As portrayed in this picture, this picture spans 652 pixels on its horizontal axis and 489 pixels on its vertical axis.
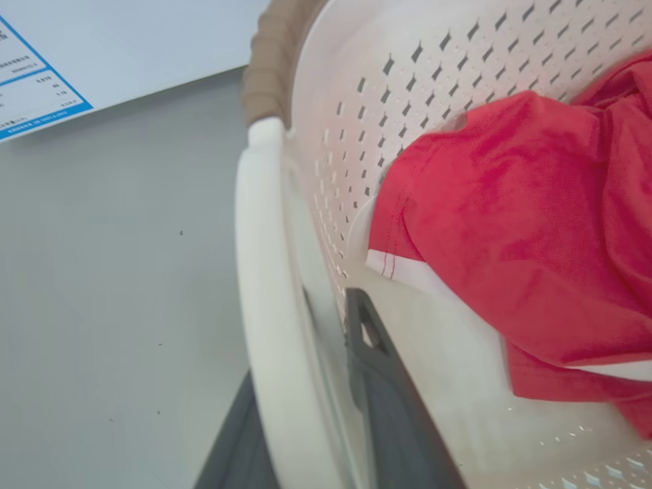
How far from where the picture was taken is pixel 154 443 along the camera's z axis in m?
0.22

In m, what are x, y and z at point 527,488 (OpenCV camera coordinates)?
(0.096, 0.116, 0.171)

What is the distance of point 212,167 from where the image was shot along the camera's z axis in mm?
257

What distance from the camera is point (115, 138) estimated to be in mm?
266

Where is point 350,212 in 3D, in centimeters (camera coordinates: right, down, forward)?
(1.2, -1.6, 18.4)

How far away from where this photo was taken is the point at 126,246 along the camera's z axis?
0.25 m

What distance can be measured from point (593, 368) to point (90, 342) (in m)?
0.28

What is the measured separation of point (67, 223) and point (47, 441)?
13.9 cm

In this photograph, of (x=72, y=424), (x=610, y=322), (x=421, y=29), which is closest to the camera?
(x=421, y=29)

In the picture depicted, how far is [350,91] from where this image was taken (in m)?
0.14

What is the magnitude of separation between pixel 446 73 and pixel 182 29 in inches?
5.33

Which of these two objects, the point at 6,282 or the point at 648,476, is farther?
the point at 6,282

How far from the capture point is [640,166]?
0.17 metres

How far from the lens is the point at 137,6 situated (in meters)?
0.17

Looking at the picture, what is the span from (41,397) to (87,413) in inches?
1.30

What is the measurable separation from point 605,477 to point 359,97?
208 millimetres

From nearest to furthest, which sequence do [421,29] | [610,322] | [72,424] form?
[421,29], [610,322], [72,424]

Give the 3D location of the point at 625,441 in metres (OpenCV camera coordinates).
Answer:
(0.148, 0.098, 0.176)

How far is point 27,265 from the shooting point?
25.0 cm

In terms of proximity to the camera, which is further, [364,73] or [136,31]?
[136,31]

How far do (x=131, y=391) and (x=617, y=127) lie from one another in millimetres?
308

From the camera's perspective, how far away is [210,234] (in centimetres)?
24.7
